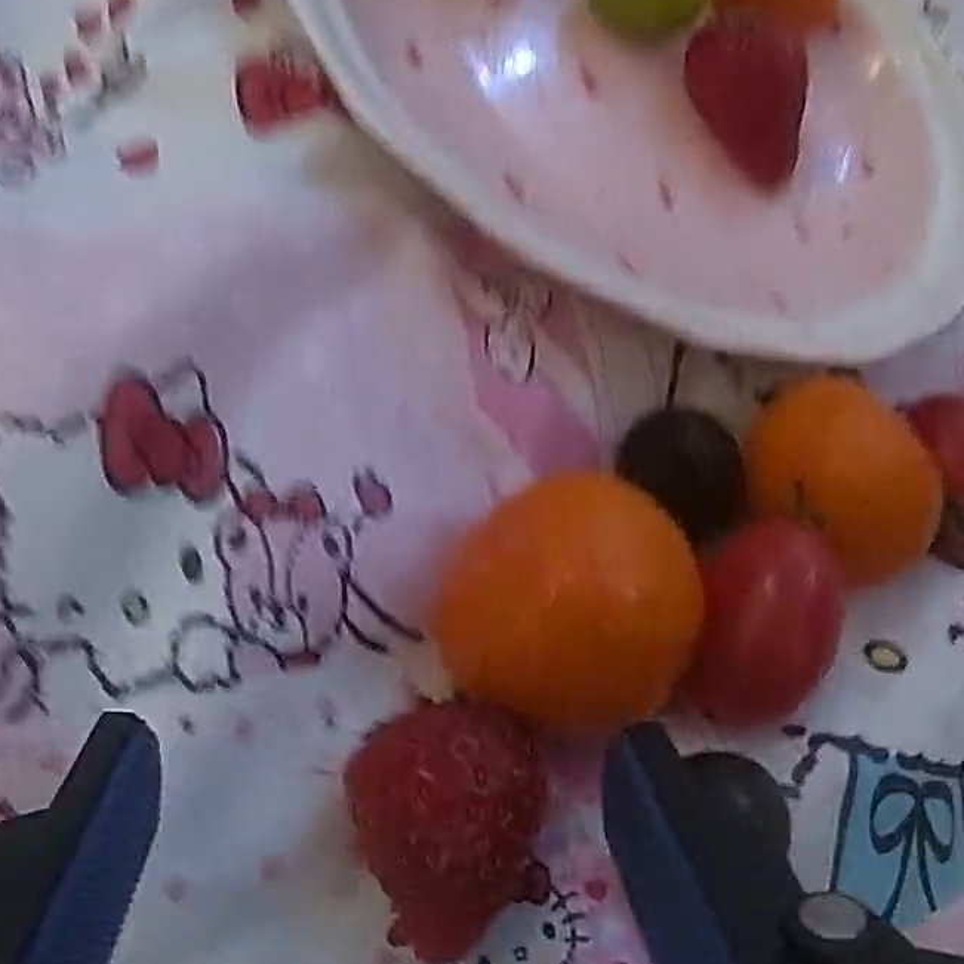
What is the depth of the large red strawberry at <449, 792> relative to the plate at <564, 136>, as seen from the camera: closer or farther? Answer in JSON. Answer: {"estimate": "closer"}
Relative to the large red strawberry at <449, 792>, is the plate at <564, 136> up or down in the image? Answer in JSON. Answer: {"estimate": "up"}
Is the large red strawberry at <449, 792> wider than a width of 1 cm? Answer in JSON. Answer: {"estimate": true}
